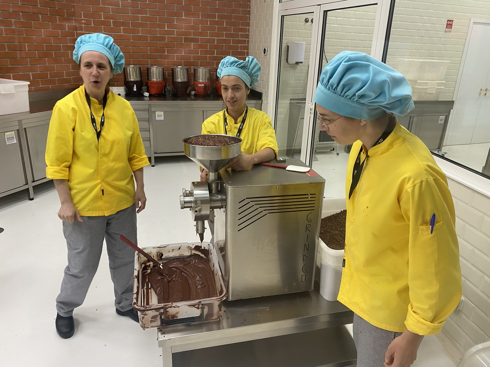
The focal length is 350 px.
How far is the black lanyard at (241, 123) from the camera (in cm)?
196.9
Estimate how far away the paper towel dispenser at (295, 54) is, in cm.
434.0
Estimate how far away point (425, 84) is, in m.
2.82
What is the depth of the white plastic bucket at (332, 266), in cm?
146.8
